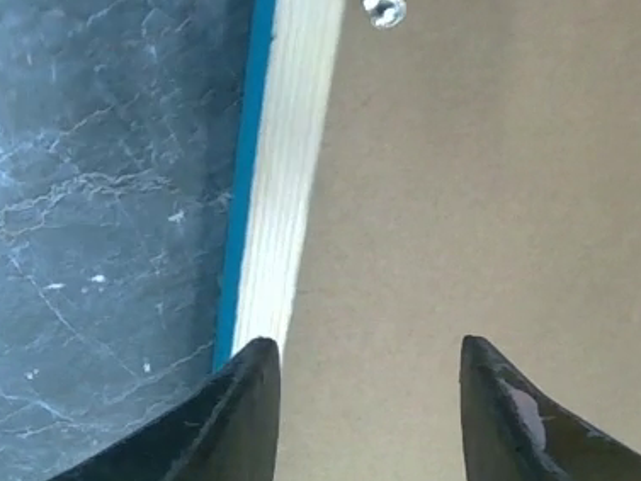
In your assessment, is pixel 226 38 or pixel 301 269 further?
pixel 301 269

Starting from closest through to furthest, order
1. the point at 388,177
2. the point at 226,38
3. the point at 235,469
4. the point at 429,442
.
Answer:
the point at 235,469, the point at 226,38, the point at 388,177, the point at 429,442

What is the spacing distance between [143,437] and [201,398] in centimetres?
1.4

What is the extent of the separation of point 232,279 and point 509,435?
0.401ft

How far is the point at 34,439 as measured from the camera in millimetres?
215

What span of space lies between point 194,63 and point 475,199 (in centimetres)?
8.4

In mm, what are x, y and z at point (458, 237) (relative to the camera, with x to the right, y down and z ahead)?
(40, -1, 210)

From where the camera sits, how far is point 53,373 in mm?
206

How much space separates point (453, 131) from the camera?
0.19 m

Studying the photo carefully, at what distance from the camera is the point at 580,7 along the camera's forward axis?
185 mm

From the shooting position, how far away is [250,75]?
178 millimetres

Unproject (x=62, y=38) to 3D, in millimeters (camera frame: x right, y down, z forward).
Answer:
(-56, -44, 165)

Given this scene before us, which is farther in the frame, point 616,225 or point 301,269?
point 616,225

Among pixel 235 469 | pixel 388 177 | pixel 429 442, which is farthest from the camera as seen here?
pixel 429 442

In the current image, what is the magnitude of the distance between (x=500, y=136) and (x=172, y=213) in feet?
0.29

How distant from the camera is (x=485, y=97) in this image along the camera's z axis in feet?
0.62

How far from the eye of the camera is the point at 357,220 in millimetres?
198

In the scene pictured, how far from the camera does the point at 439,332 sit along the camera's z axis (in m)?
0.23

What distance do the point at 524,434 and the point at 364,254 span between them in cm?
11.7

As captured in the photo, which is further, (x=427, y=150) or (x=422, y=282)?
(x=422, y=282)

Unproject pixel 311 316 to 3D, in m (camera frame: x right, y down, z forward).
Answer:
(-0.002, 0.022, 0.210)

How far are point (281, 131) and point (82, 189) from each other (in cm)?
5.0

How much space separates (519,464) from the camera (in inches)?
3.20
